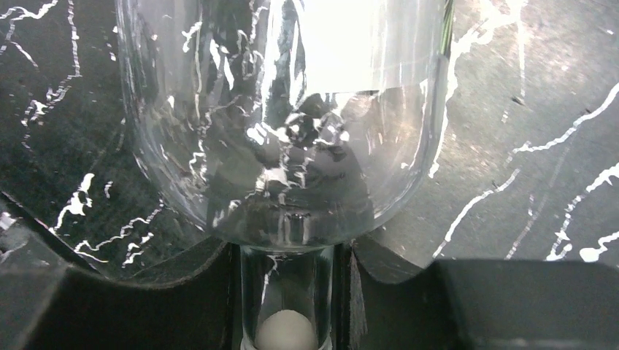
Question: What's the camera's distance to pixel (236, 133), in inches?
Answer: 3.1

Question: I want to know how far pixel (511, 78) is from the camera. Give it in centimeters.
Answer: 13.4

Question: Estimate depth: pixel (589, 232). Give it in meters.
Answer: 0.140

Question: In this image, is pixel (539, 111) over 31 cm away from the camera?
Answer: no

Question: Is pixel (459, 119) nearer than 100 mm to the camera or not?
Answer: no

